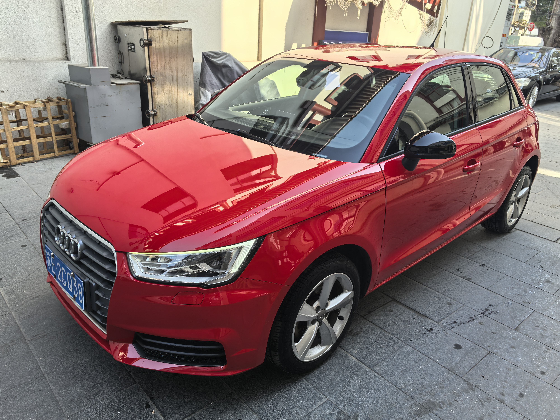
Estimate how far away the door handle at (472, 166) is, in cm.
261.1
